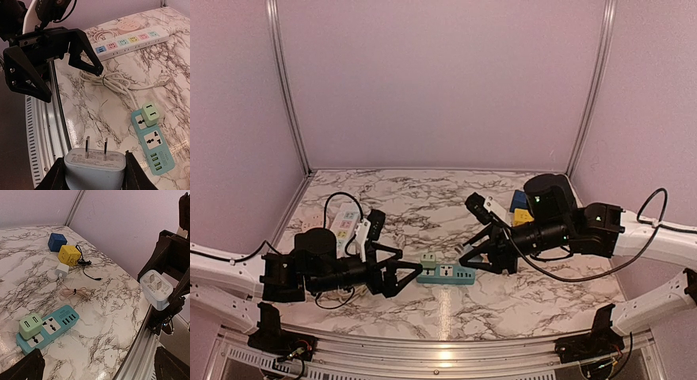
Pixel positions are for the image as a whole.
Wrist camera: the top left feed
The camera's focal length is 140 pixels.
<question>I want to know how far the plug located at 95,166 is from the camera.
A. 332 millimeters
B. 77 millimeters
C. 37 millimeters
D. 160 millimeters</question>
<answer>B</answer>
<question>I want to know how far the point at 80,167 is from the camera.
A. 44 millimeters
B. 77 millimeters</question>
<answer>B</answer>
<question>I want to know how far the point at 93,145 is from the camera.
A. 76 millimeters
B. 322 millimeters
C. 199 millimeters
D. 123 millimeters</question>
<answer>B</answer>
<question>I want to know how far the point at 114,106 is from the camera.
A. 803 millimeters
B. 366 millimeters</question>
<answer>B</answer>
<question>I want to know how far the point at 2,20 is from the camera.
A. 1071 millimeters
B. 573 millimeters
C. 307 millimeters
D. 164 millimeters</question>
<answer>D</answer>
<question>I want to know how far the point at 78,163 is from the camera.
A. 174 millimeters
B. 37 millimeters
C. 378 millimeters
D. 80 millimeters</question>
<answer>D</answer>
